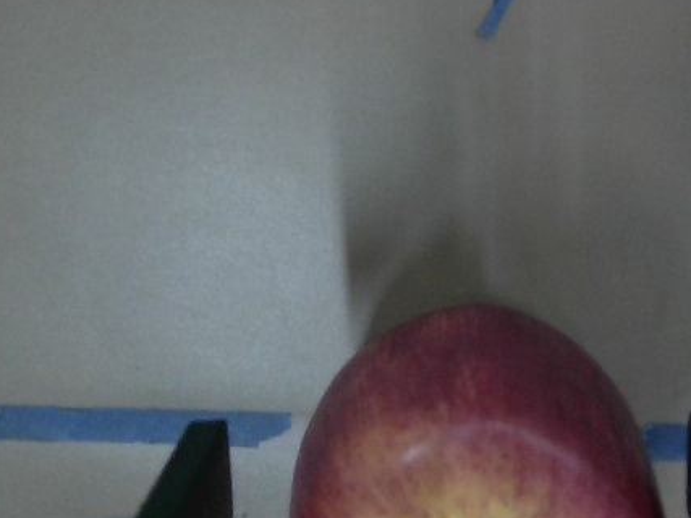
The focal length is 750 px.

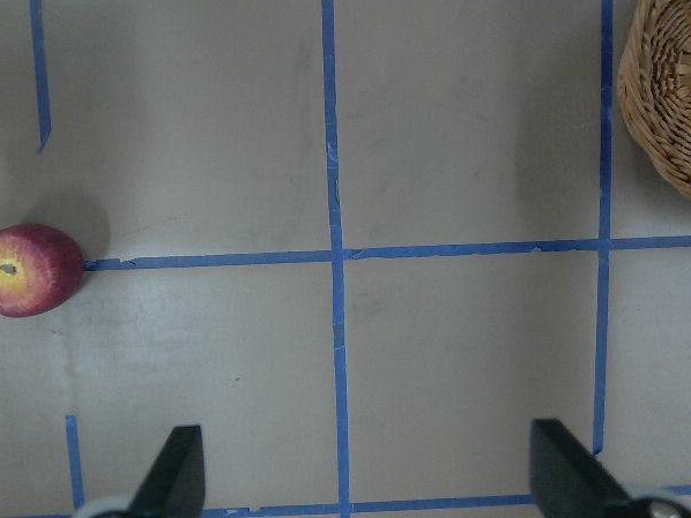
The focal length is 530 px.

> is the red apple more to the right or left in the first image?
right
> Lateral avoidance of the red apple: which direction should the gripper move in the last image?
right
